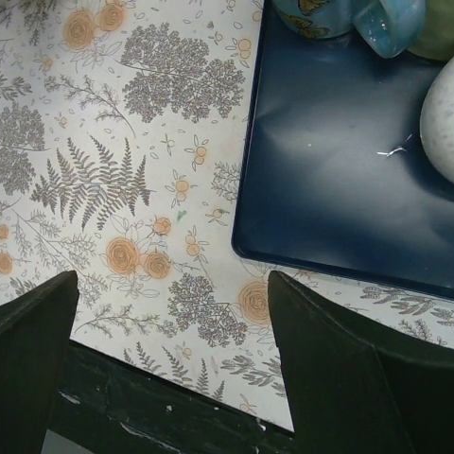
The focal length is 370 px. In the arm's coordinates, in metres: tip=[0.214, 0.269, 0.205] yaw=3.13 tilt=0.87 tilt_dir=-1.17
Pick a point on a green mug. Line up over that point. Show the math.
Green mug: pixel (451, 19)
Going straight down, the gripper lands at: (269, 235)
Offset right in the picture ≈ 0.109 m
Offset up in the picture ≈ 0.131 m
Picture right, in the arm's axes = (cos(yaw), sin(yaw)) = (cos(3.13), sin(3.13)) = (-1.000, 0.012)
Picture up, in the arm's axes = (-sin(yaw), cos(yaw)) = (-0.012, -1.000)
Move = offset right × picture right + offset up × picture up = 0.109 × (-1.000, 0.012) + 0.131 × (-0.012, -1.000) = (-0.111, -0.130) m
Target = tip + move = (0.214, 0.269) + (-0.111, -0.130) = (0.103, 0.139) m
Length of the move = √((-0.111)² + (-0.130)²) = 0.171 m
Lined up to begin with (within 0.02 m)? 0.171 ≥ 0.02, so no
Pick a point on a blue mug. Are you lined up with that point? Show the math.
Blue mug: pixel (390, 24)
Going straight down, the gripper lands at: (269, 235)
Offset right in the picture ≈ 0.079 m
Offset up in the picture ≈ 0.130 m
Picture right, in the arm's axes = (cos(yaw), sin(yaw)) = (cos(3.13), sin(3.13)) = (-1.000, 0.012)
Picture up, in the arm's axes = (-sin(yaw), cos(yaw)) = (-0.012, -1.000)
Move = offset right × picture right + offset up × picture up = 0.079 × (-1.000, 0.012) + 0.130 × (-0.012, -1.000) = (-0.081, -0.129) m
Target = tip + move = (0.214, 0.269) + (-0.081, -0.129) = (0.133, 0.140) m
Length of the move = √((-0.081)² + (-0.129)²) = 0.152 m
Lined up (within 0.02 m)? 0.152 ≥ 0.02, so no
